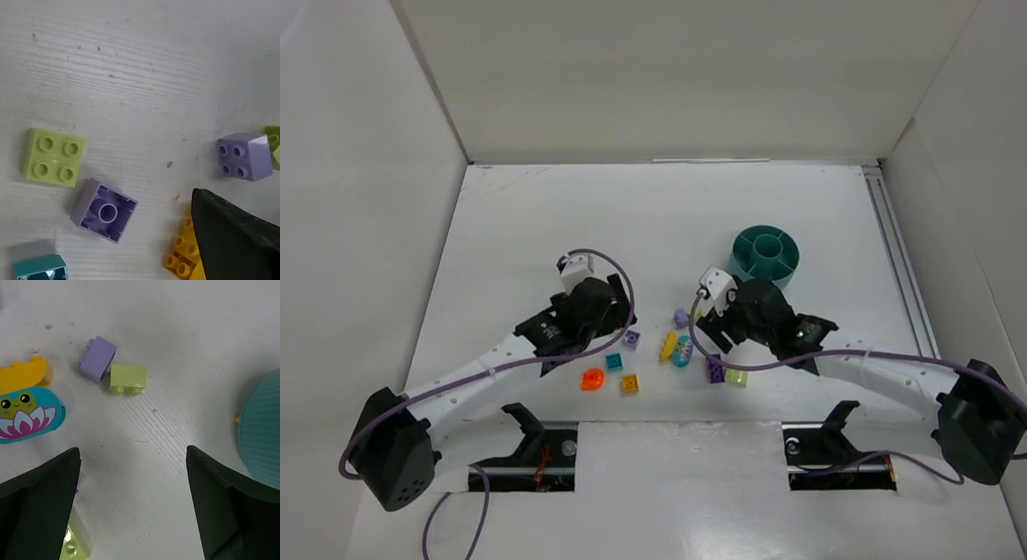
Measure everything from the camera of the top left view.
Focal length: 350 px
Query: For a two-finger grasp, how wide is the pale green brick at (x=55, y=156)?
Result: Around 0.03m across.
Query: Next, the distance between the pale green brick at (x=55, y=156) and the purple brick at (x=103, y=210).
Result: Straight line: 0.05m.
